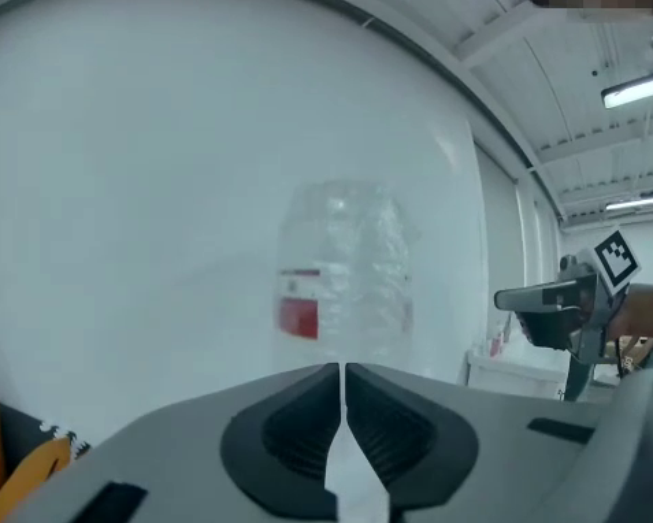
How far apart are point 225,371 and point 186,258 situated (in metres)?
0.307

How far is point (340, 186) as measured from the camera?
307 millimetres

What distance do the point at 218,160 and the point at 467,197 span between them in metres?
1.219

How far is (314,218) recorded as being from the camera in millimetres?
307

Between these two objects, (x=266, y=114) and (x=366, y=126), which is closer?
(x=266, y=114)

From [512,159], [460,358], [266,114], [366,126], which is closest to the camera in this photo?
[266,114]

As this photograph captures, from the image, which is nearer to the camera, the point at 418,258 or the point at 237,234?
the point at 237,234

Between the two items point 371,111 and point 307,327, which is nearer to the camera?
point 307,327

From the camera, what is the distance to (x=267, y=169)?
57.3 centimetres

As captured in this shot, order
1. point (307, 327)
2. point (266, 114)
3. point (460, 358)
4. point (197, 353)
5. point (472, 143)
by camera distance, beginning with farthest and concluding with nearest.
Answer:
point (472, 143)
point (460, 358)
point (266, 114)
point (197, 353)
point (307, 327)

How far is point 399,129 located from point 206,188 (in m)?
0.836

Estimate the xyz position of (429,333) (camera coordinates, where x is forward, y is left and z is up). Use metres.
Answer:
(0.783, -0.430, -0.306)

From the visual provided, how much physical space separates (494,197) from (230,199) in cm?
213.8

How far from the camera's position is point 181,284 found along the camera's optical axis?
461mm

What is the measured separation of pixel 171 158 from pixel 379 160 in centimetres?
70.3

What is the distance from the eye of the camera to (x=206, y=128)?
501 mm

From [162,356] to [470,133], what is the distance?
6.525 feet

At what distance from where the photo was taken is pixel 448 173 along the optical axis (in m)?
0.949

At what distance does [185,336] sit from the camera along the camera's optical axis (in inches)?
17.75

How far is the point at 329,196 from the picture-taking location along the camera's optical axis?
30.6 centimetres

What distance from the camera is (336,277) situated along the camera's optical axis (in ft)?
0.914

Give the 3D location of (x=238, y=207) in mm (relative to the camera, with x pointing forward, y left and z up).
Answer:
(535, 238, 146)

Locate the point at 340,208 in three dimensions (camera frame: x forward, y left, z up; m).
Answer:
(0.296, -0.019, 0.077)
